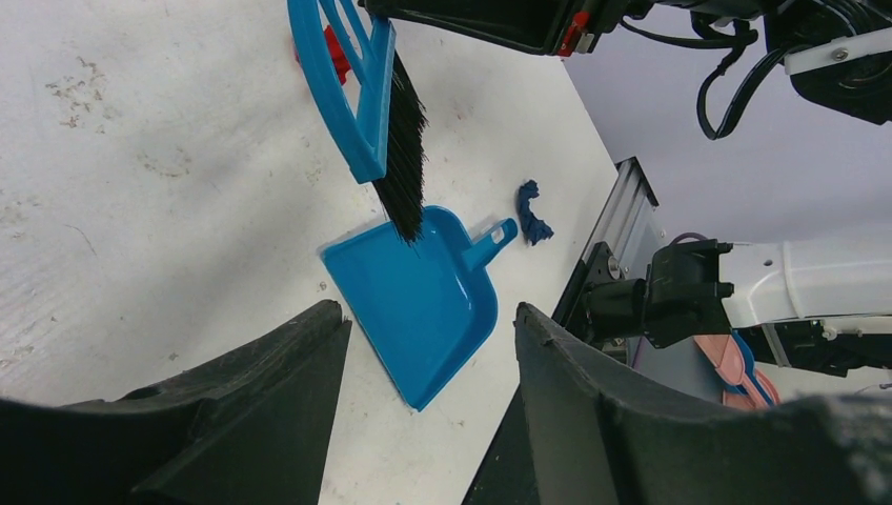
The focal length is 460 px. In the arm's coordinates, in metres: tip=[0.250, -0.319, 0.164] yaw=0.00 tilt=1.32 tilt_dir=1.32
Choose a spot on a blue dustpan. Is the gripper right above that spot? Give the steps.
Blue dustpan: pixel (414, 305)
Spot straight below the gripper: (244, 350)
Offset right in the image ≈ 0.121 m
Offset up in the image ≈ 0.045 m
Image right, in the arm's axes = (cos(yaw), sin(yaw)) = (cos(0.00), sin(0.00)) = (1.000, 0.000)
Image up, in the arm's axes = (-sin(yaw), cos(yaw)) = (0.000, 1.000)
Move = offset right * image right + offset up * image up = 0.121 * (1.000, 0.000) + 0.045 * (0.000, 1.000) = (0.121, 0.045) m
New position = tip + move = (0.250, -0.319) + (0.121, 0.045) = (0.371, -0.274) m
Distance to move = sqrt(0.121^2 + 0.045^2) = 0.129 m
Lined up (within 0.02 m)? 0.129 >= 0.02, so no
